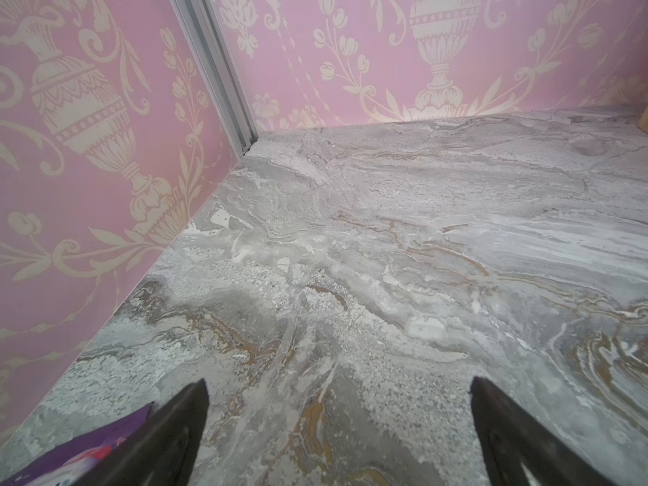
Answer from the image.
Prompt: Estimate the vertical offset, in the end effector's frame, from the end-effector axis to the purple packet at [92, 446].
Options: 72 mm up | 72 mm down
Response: 72 mm down

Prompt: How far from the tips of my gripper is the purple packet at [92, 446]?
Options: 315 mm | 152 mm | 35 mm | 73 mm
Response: 152 mm

